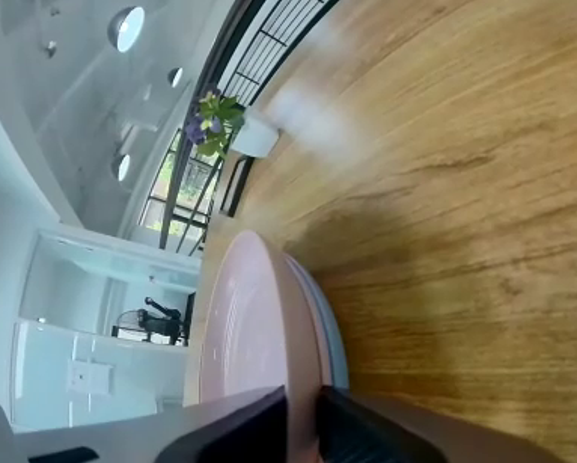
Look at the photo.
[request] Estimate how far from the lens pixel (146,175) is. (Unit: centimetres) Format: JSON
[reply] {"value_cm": 473.1}
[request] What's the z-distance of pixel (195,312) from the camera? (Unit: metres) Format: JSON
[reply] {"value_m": 0.604}
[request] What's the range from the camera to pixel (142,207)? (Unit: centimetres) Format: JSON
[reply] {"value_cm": 455.1}
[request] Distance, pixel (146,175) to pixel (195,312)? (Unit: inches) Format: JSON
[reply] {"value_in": 206.9}
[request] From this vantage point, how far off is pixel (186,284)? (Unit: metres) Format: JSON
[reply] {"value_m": 3.258}
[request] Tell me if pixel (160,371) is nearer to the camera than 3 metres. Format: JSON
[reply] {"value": true}
